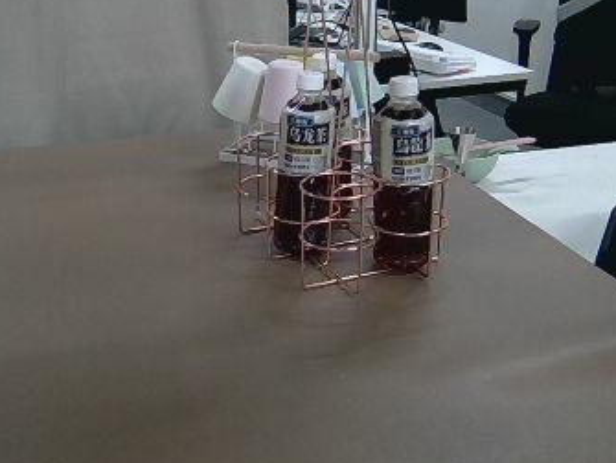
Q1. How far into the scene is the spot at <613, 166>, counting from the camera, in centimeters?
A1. 162.2cm

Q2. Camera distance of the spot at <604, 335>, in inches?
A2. 33.5in

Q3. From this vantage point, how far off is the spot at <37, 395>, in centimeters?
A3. 73.7cm

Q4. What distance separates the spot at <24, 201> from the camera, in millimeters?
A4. 1180mm

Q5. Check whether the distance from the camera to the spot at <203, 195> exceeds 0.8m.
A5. yep

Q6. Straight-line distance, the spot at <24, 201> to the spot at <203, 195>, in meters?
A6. 0.255m

